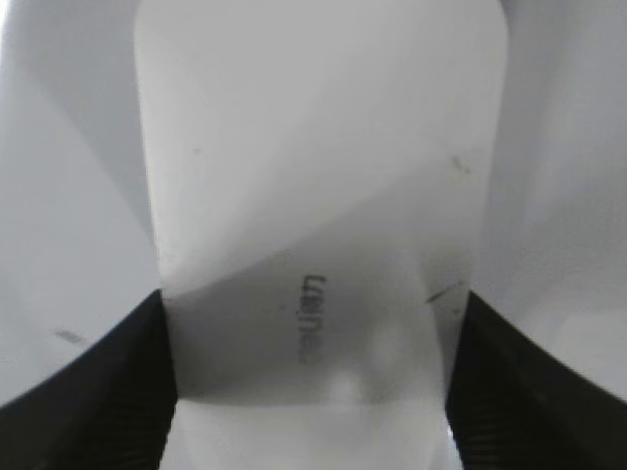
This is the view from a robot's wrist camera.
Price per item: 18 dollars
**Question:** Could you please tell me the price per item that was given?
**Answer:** The price given is 18 dollars per item.

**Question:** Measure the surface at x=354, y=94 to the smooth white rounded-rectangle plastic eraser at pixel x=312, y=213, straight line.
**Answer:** Just about 2.2 cm.

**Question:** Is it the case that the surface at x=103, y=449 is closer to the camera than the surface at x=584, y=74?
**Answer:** Yes

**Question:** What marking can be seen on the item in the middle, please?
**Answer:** Blurry, sideways dark lettering

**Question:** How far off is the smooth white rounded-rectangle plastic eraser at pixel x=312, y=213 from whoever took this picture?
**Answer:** The smooth white rounded-rectangle plastic eraser at pixel x=312, y=213 sits about 9.1 cm away.

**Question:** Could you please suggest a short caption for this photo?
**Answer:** Blurry close-up of a pale rounded object

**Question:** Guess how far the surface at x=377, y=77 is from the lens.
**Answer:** 8.1 cm from the camera.

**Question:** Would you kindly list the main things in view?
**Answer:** Whitish rounded block, two dark gripper fingers, pale surface

